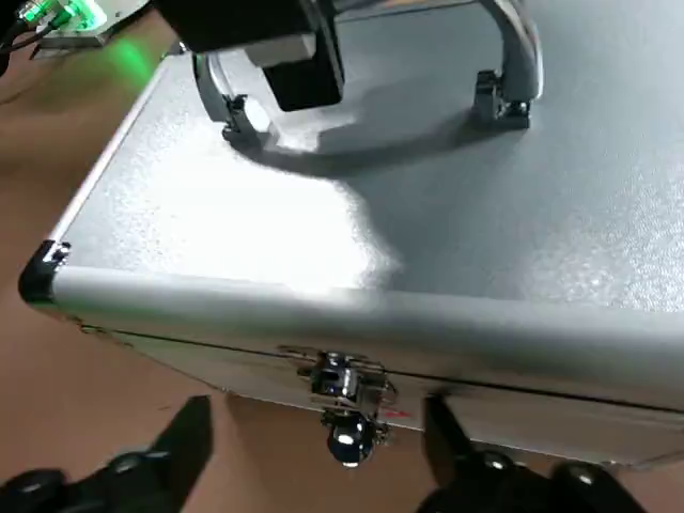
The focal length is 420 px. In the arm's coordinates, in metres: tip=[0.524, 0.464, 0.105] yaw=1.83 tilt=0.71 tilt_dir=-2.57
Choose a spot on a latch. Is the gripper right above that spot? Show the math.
Latch: at (345, 384)
Going straight down, the gripper lands at: (320, 403)
Offset right in the image ≈ 0.017 m
Offset up in the image ≈ 0.000 m
Image right, in the arm's axes = (cos(yaw), sin(yaw)) = (cos(1.83), sin(1.83)) = (-0.256, 0.967)
Image up, in the arm's axes = (-sin(yaw), cos(yaw)) = (-0.967, -0.256)
Move = offset right * image right + offset up * image up = 0.017 * (-0.256, 0.967) + 0.000 * (-0.967, -0.256) = (-0.004, 0.016) m
Goal = tip + move = (0.524, 0.464) + (-0.004, 0.016) = (0.520, 0.480) m
Distance to move = sqrt((-0.004)^2 + 0.016^2) = 0.016 m
Lined up (within 0.02 m)? 0.016 < 0.02, so yes
